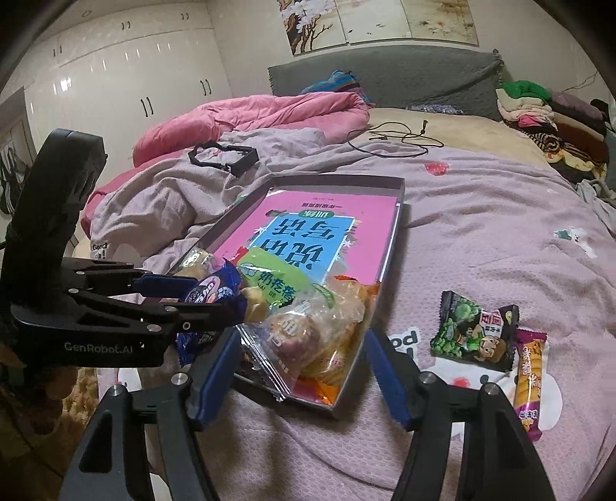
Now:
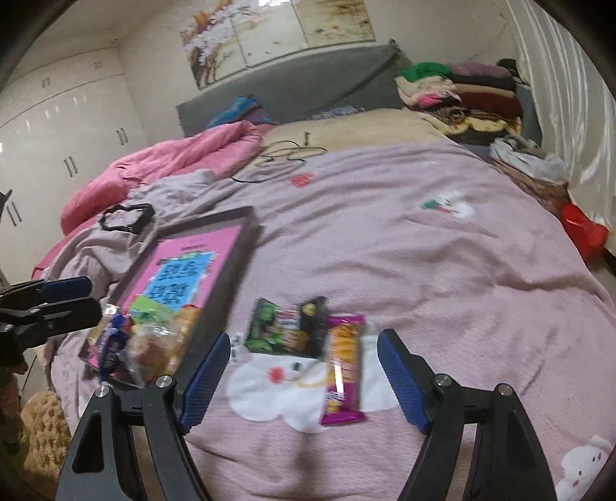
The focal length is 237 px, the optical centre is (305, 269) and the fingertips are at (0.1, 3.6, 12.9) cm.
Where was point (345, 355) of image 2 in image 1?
[536, 372]
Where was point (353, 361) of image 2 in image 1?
[540, 380]
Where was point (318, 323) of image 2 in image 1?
[512, 334]
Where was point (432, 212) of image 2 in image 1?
[572, 244]
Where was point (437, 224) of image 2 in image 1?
[575, 258]
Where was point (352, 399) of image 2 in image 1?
[537, 418]
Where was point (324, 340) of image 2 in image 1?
[515, 354]
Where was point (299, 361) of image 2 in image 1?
[486, 373]
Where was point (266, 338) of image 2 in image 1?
[460, 342]
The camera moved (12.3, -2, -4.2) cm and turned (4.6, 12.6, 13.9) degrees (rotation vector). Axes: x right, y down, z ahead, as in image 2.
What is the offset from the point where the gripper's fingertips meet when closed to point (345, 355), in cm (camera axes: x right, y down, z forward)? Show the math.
Match in image 1: (536, 372)
Lens distortion: too large to triangulate
Depth by eye ≈ 16.3 cm
Right of the camera ≈ 2.9 cm
Down from the camera ≈ 6.2 cm
From the fingertips = (right, down, depth) - fingertips = (2.9, 6.2, 16.3) - (0.1, 3.6, 12.9) = (2.8, 2.6, 3.4) cm
Would closing now pinch that exact spot? no
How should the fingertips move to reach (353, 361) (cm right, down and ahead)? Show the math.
Match in image 1: (540, 380)
Lens distortion: too large to triangulate
Depth by eye ≈ 15.9 cm
Right of the camera ≈ 3.5 cm
Down from the camera ≈ 6.6 cm
From the fingertips = (right, down, depth) - fingertips = (3.5, 6.6, 15.9) - (0.1, 3.6, 12.9) = (3.4, 3.0, 3.0) cm
Would closing now pinch that exact spot? no
